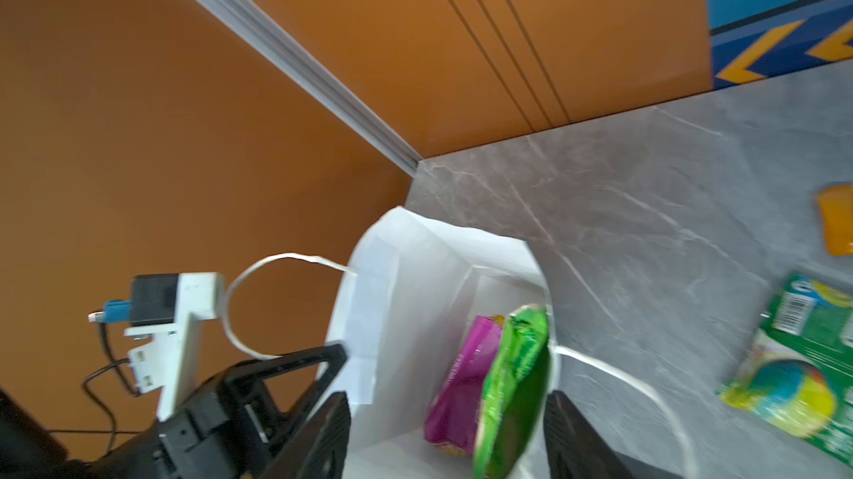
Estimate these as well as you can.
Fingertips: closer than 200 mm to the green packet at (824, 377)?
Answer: no
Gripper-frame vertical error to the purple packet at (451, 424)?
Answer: down 250 mm
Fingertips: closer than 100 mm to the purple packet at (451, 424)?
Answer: no
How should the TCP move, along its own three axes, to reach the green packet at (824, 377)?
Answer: right 309 mm / down 132 mm / forward 114 mm
